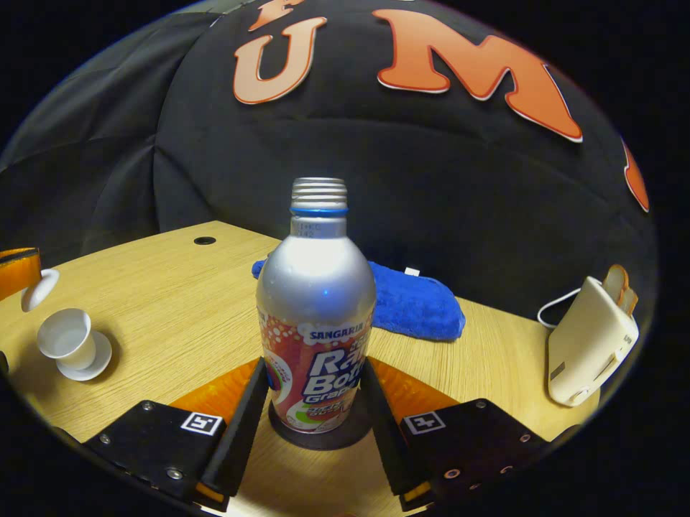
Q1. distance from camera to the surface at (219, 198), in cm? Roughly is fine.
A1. Roughly 50 centimetres.

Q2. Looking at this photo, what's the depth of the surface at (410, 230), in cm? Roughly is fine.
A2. I'd say 44 centimetres.

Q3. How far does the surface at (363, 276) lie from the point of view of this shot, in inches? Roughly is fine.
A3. Its depth is about 4 inches.

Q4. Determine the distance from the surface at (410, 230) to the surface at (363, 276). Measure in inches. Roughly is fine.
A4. Straight line: 14 inches.

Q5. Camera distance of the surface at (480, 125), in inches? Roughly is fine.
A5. Depth: 11 inches.

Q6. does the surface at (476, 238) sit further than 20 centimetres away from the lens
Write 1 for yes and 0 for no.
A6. 1

